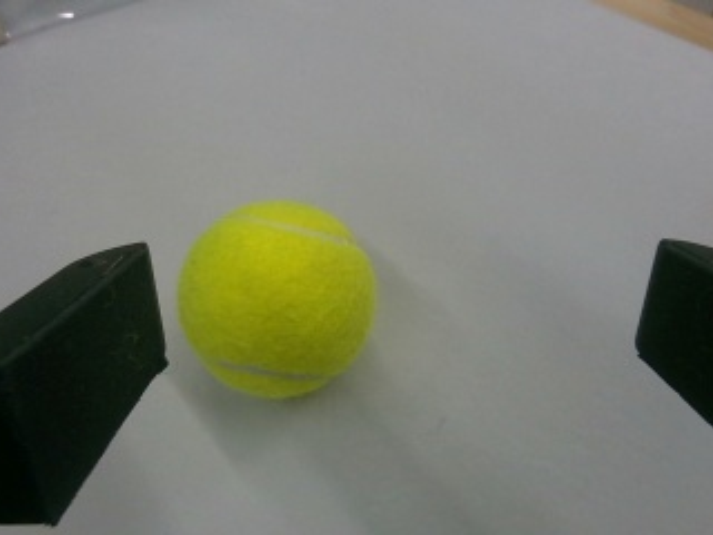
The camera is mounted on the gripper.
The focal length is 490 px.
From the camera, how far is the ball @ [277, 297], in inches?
5.3
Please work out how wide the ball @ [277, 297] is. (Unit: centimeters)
6.0
